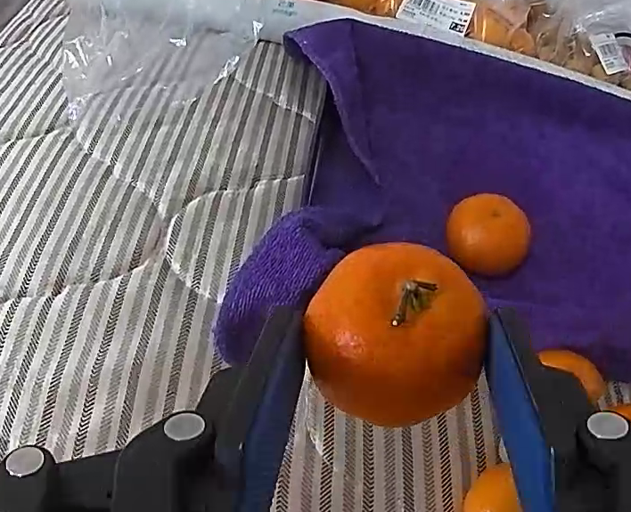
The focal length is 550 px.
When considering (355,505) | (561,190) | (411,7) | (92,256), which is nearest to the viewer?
(355,505)

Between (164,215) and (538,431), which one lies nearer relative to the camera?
(538,431)

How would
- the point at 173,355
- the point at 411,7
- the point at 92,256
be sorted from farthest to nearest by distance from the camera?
the point at 411,7, the point at 92,256, the point at 173,355

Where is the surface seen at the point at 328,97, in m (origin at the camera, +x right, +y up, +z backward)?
(0.006, 0.087, -0.294)

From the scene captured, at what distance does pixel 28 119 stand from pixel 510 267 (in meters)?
0.279

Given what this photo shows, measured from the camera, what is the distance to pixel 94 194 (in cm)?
26.4

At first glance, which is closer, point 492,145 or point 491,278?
point 491,278

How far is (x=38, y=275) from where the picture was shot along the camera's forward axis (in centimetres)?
22.9

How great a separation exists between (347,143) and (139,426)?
182 millimetres

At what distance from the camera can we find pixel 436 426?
0.219m

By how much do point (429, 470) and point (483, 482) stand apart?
0.027 meters

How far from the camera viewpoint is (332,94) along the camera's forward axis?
0.951 feet

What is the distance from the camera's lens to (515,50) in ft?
1.283

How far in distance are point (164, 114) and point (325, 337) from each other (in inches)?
9.32

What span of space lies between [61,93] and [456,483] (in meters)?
0.301

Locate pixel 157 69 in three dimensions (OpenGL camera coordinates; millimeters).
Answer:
(-99, 109, -310)

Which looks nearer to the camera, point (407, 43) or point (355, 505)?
point (355, 505)

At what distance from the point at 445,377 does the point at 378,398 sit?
0.014m

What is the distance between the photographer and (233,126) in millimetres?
311

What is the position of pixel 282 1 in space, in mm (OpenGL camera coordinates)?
(-27, 173, -347)

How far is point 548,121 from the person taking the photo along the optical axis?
1.156ft

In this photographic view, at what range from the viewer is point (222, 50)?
0.336 meters

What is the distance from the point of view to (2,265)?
22.8 centimetres
